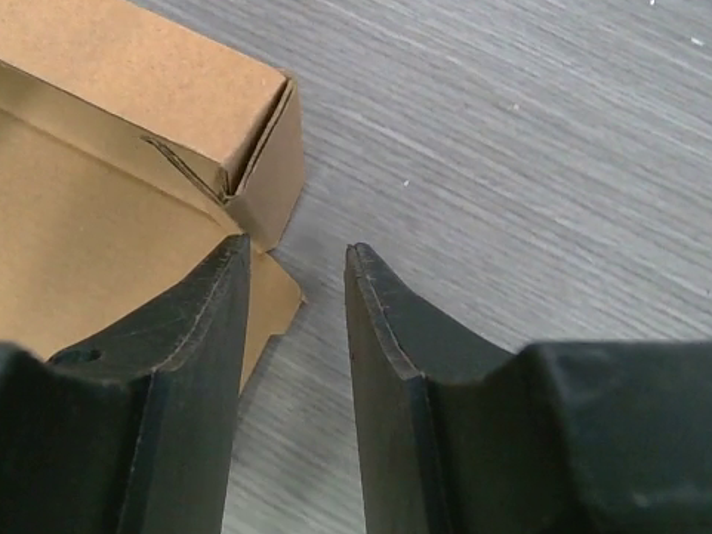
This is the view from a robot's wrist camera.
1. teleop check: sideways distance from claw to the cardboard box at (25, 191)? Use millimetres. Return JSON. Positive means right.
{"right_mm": -89}
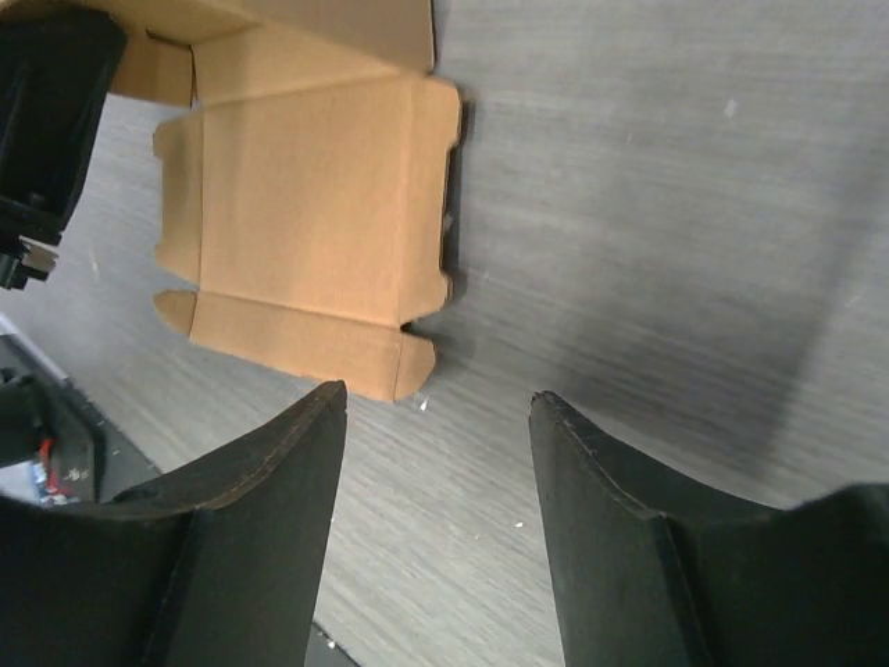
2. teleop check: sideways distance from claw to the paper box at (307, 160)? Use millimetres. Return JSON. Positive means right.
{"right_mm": -47}
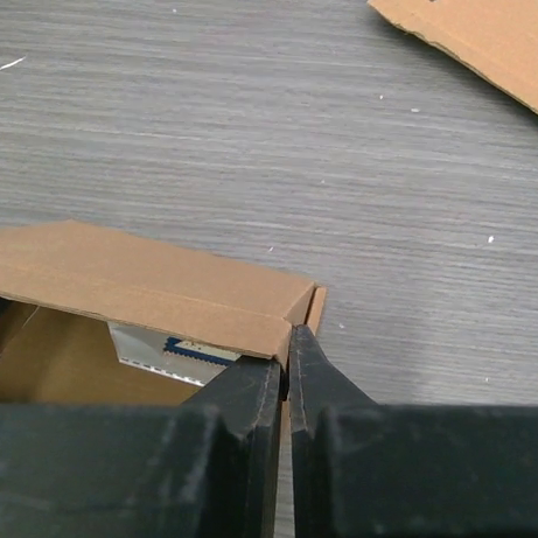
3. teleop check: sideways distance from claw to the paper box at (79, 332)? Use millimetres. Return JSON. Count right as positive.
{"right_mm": -97}
